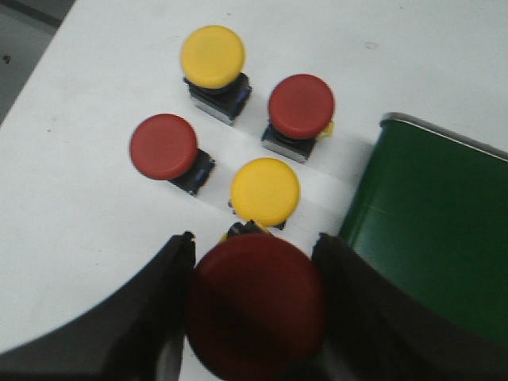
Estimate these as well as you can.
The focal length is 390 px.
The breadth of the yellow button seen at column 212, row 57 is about 0.037 meters.
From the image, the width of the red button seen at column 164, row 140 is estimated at 0.037 meters.
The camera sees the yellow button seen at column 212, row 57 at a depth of 0.230 meters.
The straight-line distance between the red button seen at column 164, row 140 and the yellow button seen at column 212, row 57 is 0.057 meters.
